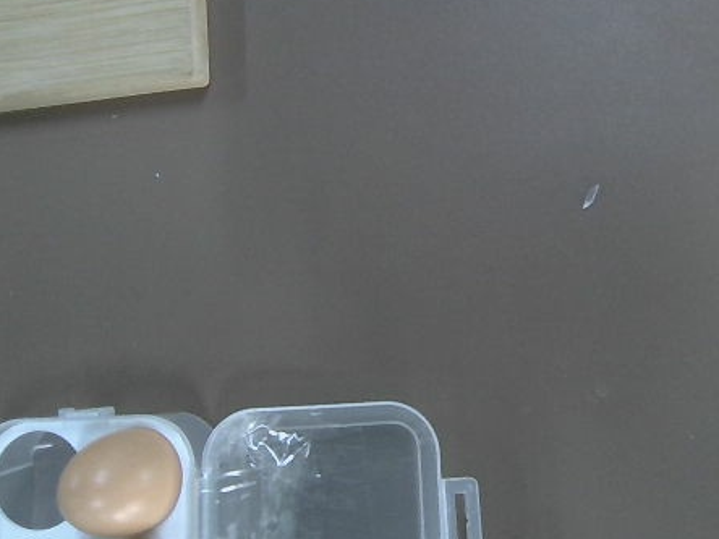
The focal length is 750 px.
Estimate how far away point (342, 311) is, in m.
0.357
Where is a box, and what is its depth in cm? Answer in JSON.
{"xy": [318, 513], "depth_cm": 34.0}
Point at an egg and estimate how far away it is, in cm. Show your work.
Position in the image: (119, 486)
Edge pixels: (97, 440), (143, 531)
Size in the image = sqrt((143 - 97)^2 + (531 - 440)^2) = 102 px
True size: about 4.2 cm
Distance = focal length * true size / size in the image = 750 * 4.2 / 102 = 30.9 cm
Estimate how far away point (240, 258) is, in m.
0.365
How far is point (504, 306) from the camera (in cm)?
35.0
